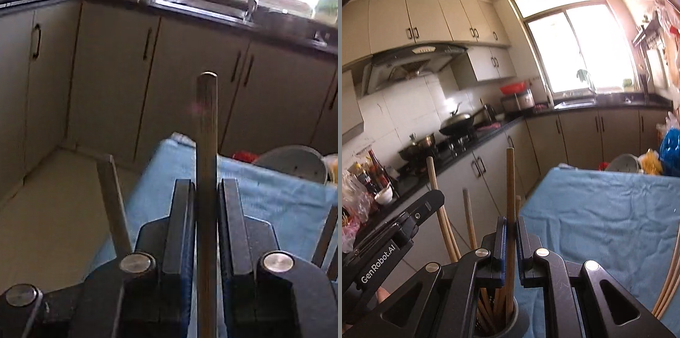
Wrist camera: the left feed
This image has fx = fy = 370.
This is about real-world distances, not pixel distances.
Q1. How far do you reckon the spot at (x=77, y=11) is from the spot at (x=334, y=78)?
A1. 1.08 m

Q2. What's the depth of the spot at (x=77, y=11) in this frame?
A2. 1.40 m

Q3. Say the depth of the spot at (x=337, y=29).
A3. 1.68 m

Q4. In this picture, how far from the camera is the spot at (x=132, y=273)?
A4. 0.08 m

